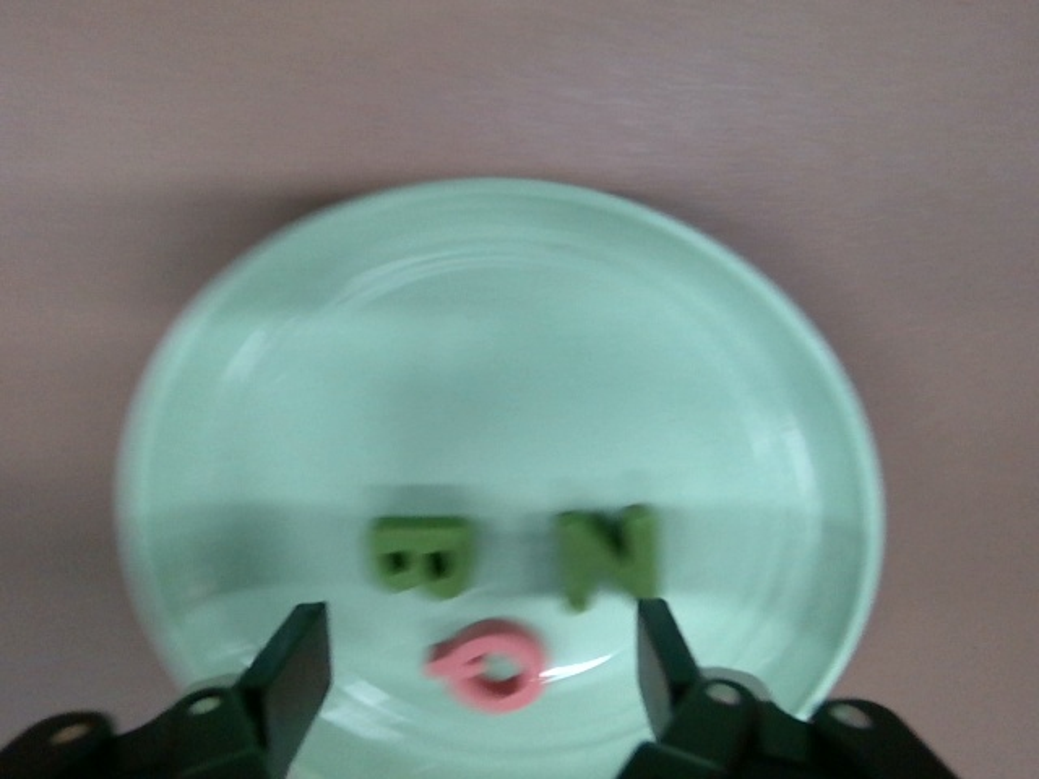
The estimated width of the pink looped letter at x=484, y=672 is 33 millimetres.
